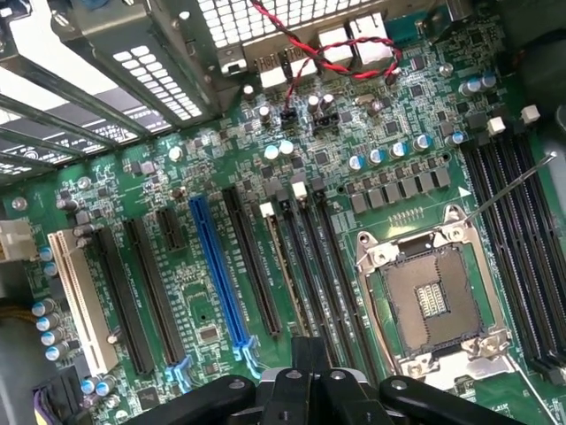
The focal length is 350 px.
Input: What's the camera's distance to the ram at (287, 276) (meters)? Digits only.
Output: 0.208
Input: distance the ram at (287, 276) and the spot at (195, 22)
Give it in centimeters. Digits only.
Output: 13.9
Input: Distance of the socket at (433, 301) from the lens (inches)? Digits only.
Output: 8.3
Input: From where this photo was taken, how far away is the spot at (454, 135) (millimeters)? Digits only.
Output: 201
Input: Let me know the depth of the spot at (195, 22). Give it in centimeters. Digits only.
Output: 14.6
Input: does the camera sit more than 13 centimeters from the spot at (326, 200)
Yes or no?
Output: Yes
